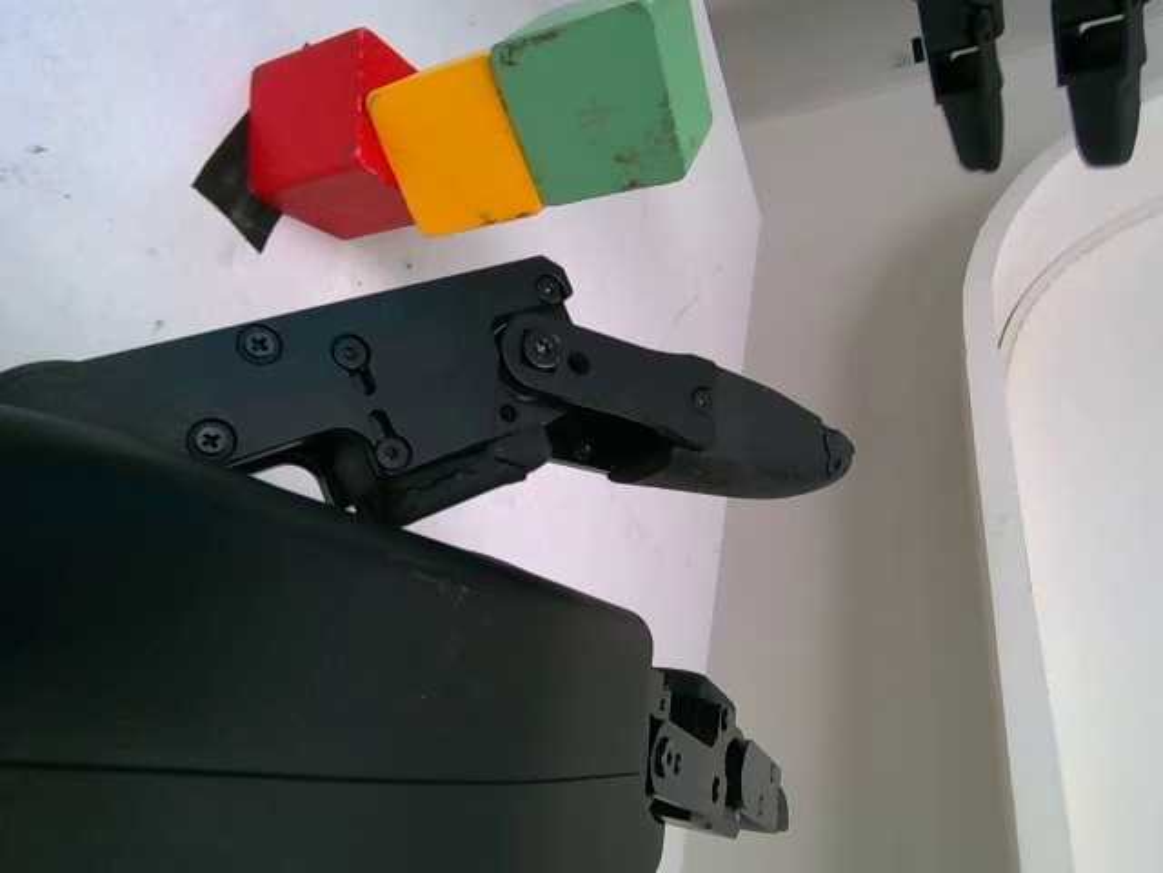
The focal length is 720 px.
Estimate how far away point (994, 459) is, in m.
0.593
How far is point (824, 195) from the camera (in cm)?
105.2
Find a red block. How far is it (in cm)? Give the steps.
Location: (320, 168)
Edge pixels: (330, 233), (332, 39)
Size in the image = sqrt((332 - 330)**2 + (233 - 39)**2) = 194 px
Physical size ~ 6.6 cm
Depth = focal length * physical size / size in the image = 720 * 6.6 / 194 = 24.5 cm
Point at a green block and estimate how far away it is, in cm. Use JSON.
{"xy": [604, 82], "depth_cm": 19.8}
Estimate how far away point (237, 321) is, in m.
0.237
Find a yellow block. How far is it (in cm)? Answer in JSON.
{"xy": [446, 135], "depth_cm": 22.0}
